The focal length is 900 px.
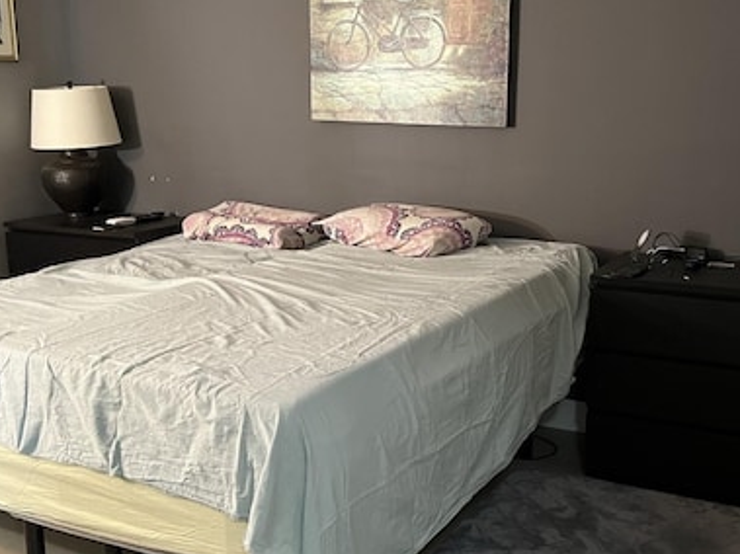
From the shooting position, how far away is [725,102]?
3.13 metres

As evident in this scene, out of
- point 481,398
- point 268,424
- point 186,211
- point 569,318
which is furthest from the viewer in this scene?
point 186,211

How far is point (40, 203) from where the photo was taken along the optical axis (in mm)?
4556

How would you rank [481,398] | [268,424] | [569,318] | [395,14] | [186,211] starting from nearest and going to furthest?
[268,424] → [481,398] → [569,318] → [395,14] → [186,211]

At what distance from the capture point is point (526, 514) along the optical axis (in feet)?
9.23

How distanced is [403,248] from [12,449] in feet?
5.21

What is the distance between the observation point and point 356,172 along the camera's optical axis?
3.91 metres

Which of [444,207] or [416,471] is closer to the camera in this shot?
[416,471]

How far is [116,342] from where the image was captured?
7.54 feet

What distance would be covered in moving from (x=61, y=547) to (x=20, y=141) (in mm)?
2345

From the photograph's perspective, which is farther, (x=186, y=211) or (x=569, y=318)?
(x=186, y=211)

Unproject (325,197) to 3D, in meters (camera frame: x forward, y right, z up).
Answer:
(4.02, -0.20, 0.35)

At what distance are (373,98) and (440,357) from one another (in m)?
1.72

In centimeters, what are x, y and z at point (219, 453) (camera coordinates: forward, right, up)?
(192, -32, -37)

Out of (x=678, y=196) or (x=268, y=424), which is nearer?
(x=268, y=424)

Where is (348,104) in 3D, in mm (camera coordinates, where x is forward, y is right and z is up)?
(3830, -89, 732)

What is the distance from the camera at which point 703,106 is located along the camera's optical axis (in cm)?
316

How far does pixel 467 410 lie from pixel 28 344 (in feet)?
3.71

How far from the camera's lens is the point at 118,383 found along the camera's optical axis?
2.09 meters

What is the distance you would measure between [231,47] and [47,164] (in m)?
1.03

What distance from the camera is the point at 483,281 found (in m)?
2.86

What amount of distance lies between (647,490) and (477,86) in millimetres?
1653

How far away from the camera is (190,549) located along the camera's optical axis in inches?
80.5
